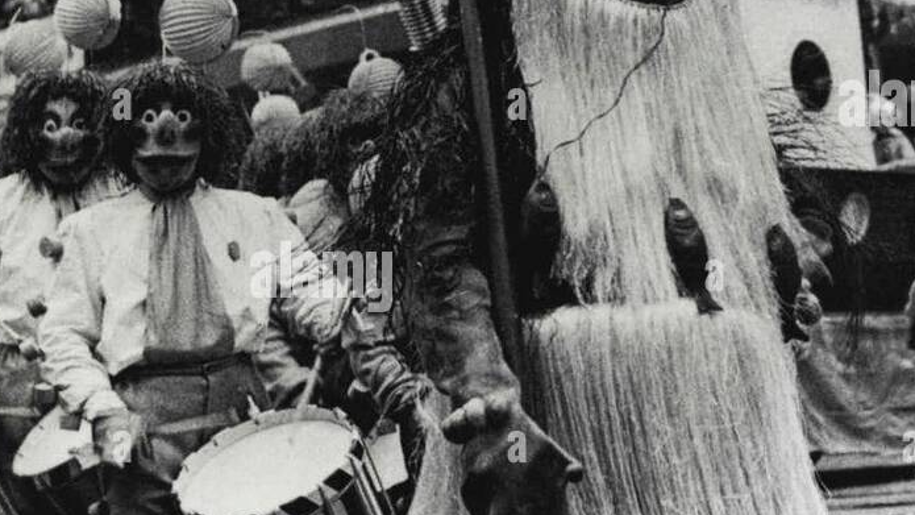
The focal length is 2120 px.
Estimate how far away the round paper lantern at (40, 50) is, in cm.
830.1
